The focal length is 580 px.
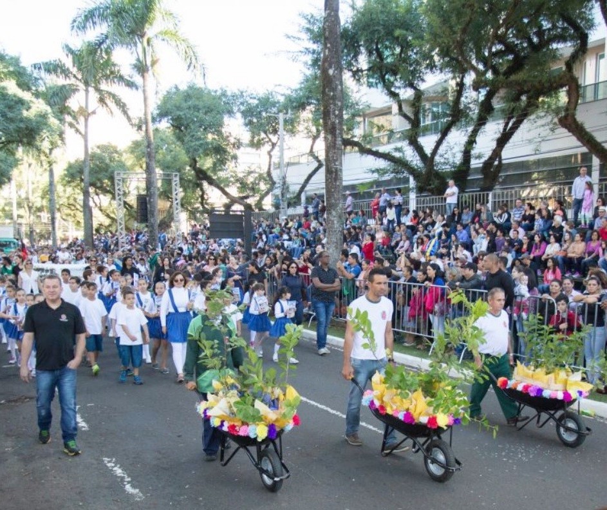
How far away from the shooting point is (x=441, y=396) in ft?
16.7

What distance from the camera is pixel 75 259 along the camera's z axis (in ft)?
89.9

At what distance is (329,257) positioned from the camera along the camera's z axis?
506 inches

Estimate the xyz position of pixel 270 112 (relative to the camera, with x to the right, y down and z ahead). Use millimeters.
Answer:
(-1974, -8572, 34844)

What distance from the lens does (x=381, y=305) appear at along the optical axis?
6.09 meters

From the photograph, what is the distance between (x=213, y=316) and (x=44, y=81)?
28620 mm

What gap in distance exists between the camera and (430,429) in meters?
5.21

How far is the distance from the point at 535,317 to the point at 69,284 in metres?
8.41

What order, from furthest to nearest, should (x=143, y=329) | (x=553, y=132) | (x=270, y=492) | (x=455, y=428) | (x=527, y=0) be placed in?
(x=553, y=132)
(x=527, y=0)
(x=143, y=329)
(x=455, y=428)
(x=270, y=492)

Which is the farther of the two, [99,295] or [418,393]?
[99,295]

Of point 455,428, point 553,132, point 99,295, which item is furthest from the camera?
point 553,132

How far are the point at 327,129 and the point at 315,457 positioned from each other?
949cm

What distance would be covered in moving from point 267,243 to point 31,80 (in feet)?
35.4

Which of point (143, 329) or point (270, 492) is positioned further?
point (143, 329)

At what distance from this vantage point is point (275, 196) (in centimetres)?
3628

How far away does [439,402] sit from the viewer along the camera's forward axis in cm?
506

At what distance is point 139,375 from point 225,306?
4.79 m

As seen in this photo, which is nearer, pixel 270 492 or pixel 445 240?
pixel 270 492

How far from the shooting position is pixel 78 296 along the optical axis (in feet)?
35.3

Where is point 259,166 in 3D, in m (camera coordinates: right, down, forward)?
(-3.05, -6.17, 40.41)

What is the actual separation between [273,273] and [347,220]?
8217 mm

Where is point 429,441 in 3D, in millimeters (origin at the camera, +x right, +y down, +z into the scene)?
(1176, 1737, 5402)

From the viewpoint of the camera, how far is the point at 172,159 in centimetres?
3722
